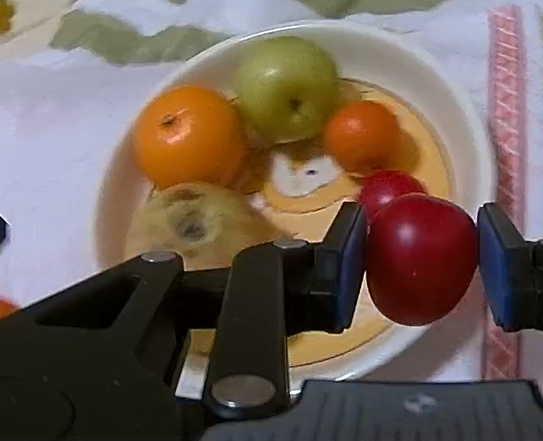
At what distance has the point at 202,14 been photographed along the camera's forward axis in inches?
25.23

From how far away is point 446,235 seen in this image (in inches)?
5.13

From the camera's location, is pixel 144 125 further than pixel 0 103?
No

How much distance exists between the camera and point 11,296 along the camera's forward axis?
13.61 inches

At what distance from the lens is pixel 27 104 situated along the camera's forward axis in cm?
42.6

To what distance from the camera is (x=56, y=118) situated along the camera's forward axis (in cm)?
40.6

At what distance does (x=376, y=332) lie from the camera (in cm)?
25.5

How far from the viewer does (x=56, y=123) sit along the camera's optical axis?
40.2cm

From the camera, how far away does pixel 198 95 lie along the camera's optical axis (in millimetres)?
295

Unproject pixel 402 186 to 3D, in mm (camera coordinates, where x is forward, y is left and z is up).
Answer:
(258, -57, 14)

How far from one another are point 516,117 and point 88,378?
0.883 feet

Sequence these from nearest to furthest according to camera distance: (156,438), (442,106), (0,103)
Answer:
(156,438) → (442,106) → (0,103)

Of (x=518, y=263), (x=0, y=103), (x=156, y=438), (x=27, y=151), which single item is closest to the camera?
(x=156, y=438)

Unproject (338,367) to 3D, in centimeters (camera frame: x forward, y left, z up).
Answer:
(23.7, -2.4, -5.9)

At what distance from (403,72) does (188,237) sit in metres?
0.139

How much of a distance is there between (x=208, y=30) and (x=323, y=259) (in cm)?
55.3

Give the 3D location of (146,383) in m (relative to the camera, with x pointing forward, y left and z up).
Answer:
(0.067, 0.015, -0.019)

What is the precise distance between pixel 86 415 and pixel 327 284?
0.054 meters

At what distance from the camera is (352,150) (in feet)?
0.904

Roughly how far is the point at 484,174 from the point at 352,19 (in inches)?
16.60

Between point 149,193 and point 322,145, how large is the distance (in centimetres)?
10.0

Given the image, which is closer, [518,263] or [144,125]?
[518,263]

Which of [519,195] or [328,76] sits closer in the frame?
[519,195]
